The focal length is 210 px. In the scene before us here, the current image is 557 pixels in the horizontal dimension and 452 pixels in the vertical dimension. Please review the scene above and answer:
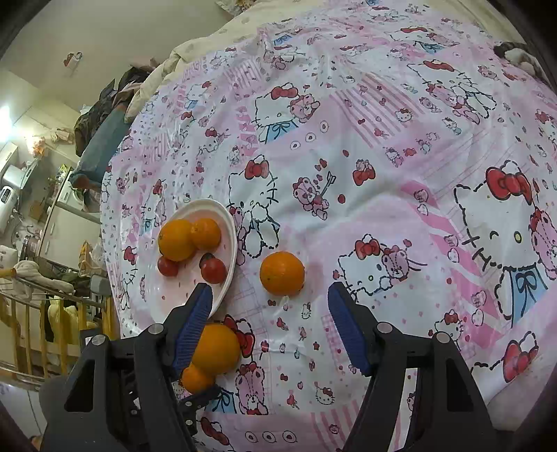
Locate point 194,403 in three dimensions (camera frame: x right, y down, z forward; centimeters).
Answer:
(-8.0, 18.3, 16.3)

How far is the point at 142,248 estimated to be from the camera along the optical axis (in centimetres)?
37.2

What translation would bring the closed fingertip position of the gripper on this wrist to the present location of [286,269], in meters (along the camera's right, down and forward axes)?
(0.014, -0.003, 0.059)

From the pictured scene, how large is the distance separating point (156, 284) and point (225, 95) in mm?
389

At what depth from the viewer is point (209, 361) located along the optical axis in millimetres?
183

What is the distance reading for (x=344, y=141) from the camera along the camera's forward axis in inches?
8.59

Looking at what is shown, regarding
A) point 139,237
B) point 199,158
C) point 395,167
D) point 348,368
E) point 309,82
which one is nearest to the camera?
point 348,368

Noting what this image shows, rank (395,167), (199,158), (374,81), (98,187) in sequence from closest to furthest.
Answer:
1. (395,167)
2. (374,81)
3. (199,158)
4. (98,187)

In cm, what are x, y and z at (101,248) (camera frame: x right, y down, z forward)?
(-162.1, 16.7, 160.0)

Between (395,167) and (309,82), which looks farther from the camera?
(309,82)

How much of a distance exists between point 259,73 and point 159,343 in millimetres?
480

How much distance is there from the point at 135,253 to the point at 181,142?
0.277 metres

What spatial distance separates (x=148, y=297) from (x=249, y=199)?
0.222 m

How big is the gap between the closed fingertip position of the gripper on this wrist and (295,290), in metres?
0.069

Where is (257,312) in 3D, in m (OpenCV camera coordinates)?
(-0.014, 0.087, 0.222)

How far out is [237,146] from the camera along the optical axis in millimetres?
322

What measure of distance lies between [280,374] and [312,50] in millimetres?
505

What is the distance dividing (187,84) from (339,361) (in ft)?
2.453

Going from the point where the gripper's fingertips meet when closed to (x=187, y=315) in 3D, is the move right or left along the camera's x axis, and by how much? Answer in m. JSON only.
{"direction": "left", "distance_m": 0.038}

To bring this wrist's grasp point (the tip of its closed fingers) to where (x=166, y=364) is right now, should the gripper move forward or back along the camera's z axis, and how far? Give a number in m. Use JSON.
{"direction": "back", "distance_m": 0.071}

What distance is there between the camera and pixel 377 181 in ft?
0.624

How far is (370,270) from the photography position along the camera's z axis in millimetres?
166

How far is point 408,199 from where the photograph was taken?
17.0 cm

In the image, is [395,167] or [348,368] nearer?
[348,368]

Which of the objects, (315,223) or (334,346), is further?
(315,223)

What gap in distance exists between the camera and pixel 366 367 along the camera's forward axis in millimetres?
60

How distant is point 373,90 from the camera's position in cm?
20.4
